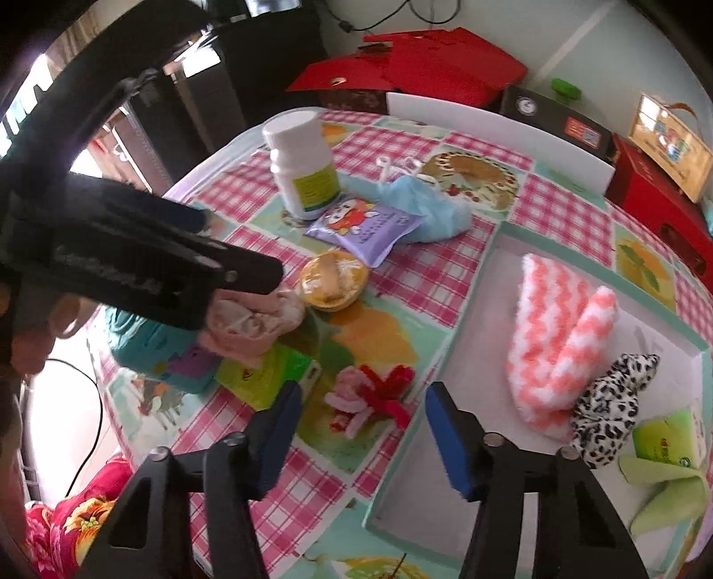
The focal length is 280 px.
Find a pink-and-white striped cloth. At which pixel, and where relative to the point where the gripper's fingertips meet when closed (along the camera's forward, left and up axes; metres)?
(556, 338), offset (0.005, -0.116, 0.022)

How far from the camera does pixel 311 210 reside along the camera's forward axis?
9.71 inches

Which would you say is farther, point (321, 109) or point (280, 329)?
point (321, 109)

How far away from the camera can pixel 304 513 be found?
0.136 metres

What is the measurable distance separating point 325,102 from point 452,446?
0.825 metres

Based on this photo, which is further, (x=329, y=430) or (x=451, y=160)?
(x=451, y=160)

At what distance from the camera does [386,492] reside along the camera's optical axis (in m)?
0.136

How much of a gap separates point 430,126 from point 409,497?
0.441 meters

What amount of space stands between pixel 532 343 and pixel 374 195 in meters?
0.210

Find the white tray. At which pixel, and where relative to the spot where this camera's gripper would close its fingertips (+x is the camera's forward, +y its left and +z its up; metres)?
(426,497), offset (0.002, -0.037, -0.071)

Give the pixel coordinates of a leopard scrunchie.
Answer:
(611, 401)

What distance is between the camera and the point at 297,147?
0.190m

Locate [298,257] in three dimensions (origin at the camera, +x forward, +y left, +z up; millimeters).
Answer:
(236, 56, 51)

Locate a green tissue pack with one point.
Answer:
[669, 440]

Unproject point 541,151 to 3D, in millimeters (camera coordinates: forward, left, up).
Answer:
(292, -271, 245)

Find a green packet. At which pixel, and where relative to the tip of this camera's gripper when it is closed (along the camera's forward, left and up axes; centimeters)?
(263, 374), offset (3.4, 6.3, -0.2)

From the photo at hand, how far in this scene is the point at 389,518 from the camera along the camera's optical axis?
0.420ft

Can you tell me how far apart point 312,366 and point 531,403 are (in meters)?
0.132

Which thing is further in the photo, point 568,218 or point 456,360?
point 568,218

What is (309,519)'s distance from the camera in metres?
0.133

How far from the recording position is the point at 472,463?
67 mm

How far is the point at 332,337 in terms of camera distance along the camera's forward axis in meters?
0.193
